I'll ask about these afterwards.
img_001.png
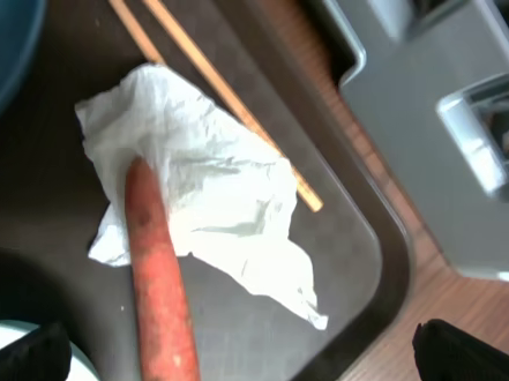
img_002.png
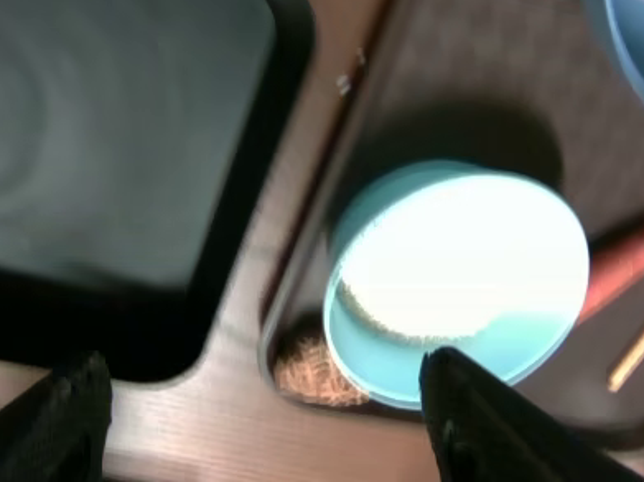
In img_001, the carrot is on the left.
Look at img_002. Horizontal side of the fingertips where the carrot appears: right
